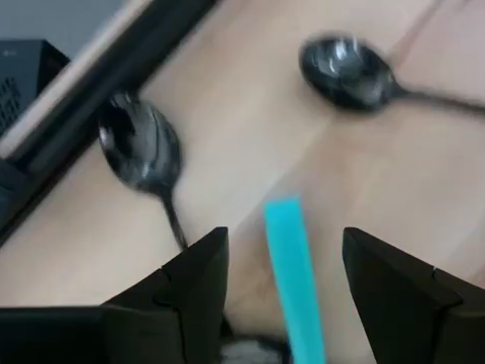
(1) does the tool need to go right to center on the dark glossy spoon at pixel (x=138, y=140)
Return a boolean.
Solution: False
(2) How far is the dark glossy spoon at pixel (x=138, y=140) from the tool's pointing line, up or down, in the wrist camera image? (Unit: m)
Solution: up 0.021
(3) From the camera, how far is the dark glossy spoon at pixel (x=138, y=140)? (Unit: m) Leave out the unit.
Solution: 0.161
